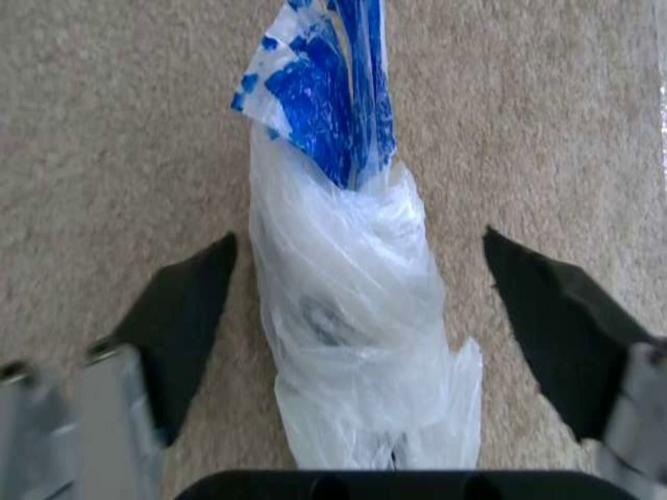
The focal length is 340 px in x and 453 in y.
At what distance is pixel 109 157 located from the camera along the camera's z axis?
10.4cm

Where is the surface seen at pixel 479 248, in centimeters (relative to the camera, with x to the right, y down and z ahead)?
(6.5, 0.1, 15.1)

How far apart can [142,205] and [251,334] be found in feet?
0.153

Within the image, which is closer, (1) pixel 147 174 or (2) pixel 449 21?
(1) pixel 147 174

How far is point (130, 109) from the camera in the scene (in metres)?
0.107

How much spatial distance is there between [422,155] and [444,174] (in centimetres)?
1.2

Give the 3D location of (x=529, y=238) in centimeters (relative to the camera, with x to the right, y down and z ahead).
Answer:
(9.4, -0.3, 16.3)

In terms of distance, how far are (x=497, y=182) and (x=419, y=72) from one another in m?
0.053

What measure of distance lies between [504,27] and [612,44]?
3.36 inches

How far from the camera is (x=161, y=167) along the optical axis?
109 millimetres

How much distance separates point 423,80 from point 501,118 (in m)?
0.045

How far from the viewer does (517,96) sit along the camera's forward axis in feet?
0.541

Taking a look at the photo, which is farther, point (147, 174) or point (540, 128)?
point (540, 128)

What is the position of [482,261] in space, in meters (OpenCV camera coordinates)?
(0.066, 0.005, 0.151)

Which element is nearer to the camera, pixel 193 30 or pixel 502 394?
pixel 193 30

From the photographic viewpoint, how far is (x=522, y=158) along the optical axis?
0.164 metres

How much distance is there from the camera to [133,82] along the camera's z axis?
108 millimetres

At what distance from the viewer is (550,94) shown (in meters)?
0.174

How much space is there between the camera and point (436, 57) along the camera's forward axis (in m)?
0.148

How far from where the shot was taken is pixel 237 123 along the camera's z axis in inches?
4.65

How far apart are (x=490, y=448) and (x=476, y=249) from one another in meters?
0.065
